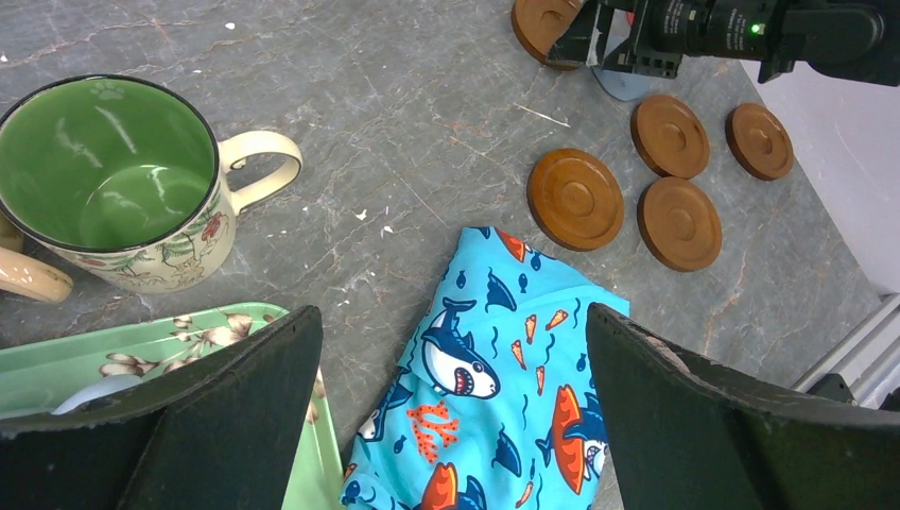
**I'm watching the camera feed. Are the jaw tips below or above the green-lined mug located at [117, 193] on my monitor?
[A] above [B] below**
[B] below

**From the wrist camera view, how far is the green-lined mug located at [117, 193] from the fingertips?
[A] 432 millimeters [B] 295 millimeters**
[B] 295 millimeters

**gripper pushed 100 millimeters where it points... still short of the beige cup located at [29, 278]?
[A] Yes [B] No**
[B] No

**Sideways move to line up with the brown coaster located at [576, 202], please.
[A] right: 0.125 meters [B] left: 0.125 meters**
[A] right: 0.125 meters

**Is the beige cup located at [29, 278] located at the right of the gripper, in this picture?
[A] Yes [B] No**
[B] No

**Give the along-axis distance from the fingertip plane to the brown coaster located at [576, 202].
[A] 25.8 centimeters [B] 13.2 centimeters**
[A] 25.8 centimeters

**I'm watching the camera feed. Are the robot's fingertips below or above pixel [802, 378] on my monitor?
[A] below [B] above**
[B] above

